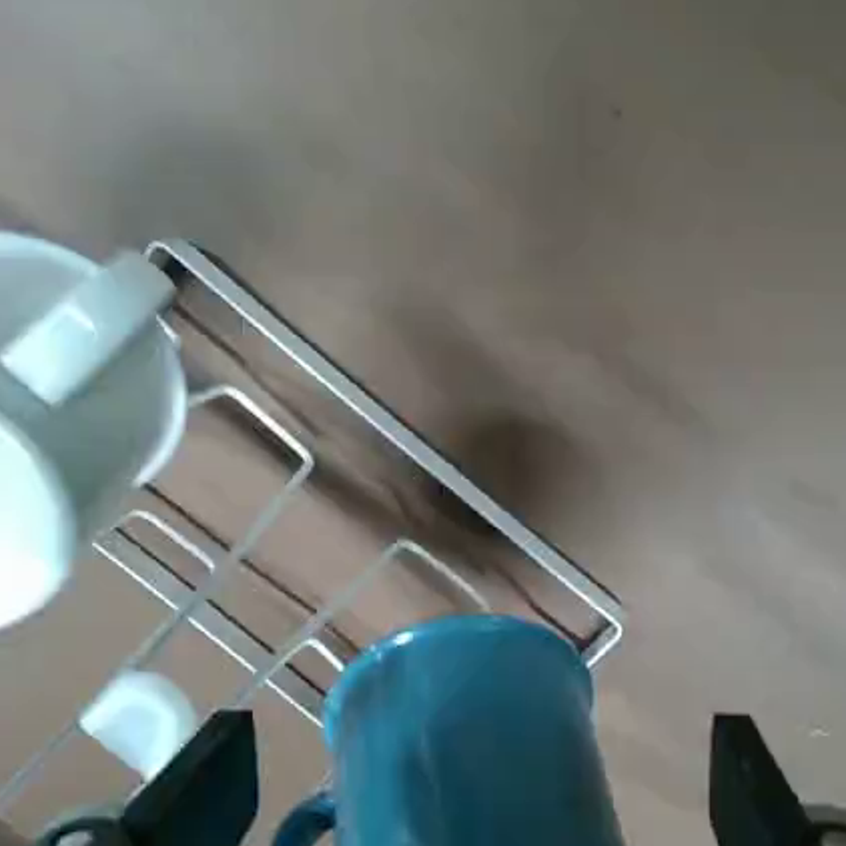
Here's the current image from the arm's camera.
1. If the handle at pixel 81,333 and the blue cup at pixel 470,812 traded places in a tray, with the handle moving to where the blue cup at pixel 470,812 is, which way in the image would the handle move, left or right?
Right
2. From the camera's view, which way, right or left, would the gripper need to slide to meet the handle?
Left
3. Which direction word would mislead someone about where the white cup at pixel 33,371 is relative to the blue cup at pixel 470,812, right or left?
Right
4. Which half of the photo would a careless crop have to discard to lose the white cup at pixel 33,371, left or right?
Left
